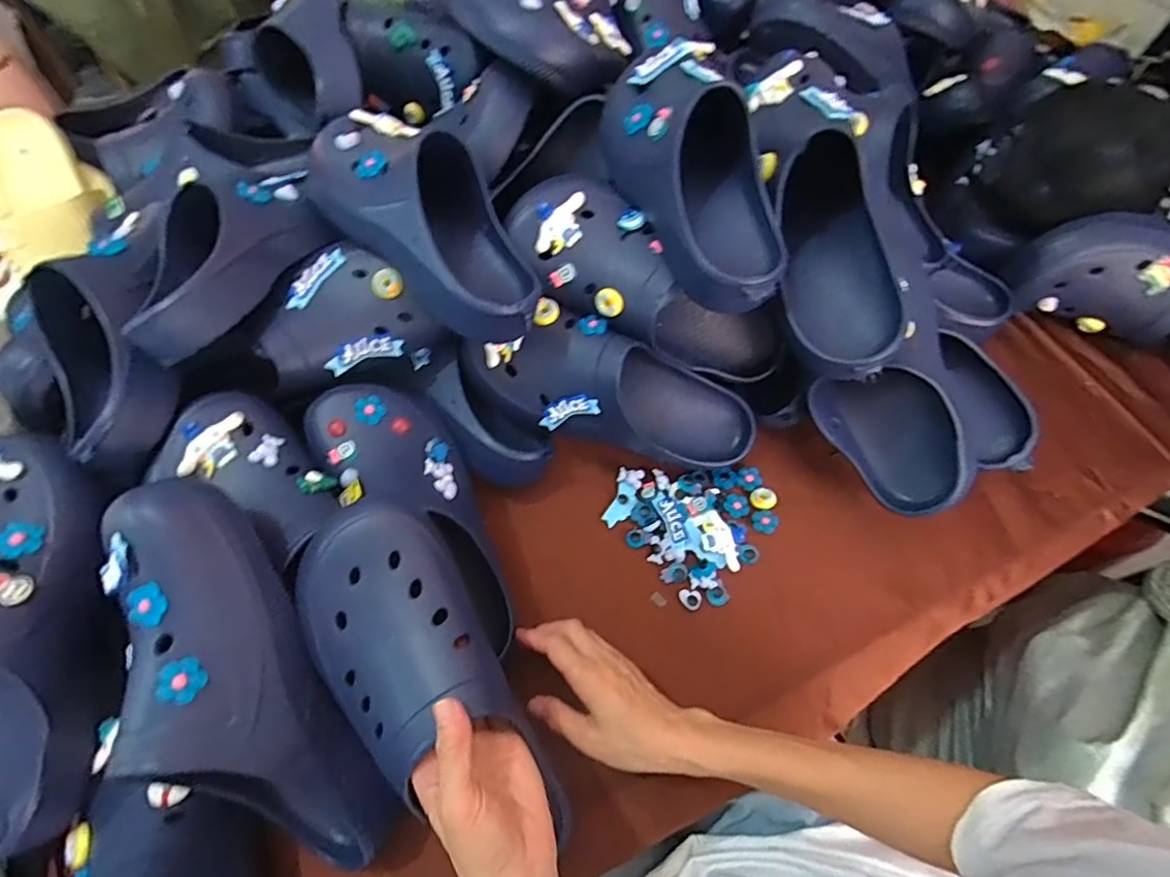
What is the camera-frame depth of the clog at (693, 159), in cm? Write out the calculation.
Edge pixels: (670, 40), (745, 312)
Actual span across the view ≈ 23.1 cm
Span in the image = sqrt((745 - 670)^2 + (312 - 40)^2) = 282 px
Focal length ≈ 580 px
Depth = focal length * actual span / span in the image = 580 * 23.1 / 282 = 47.5 cm
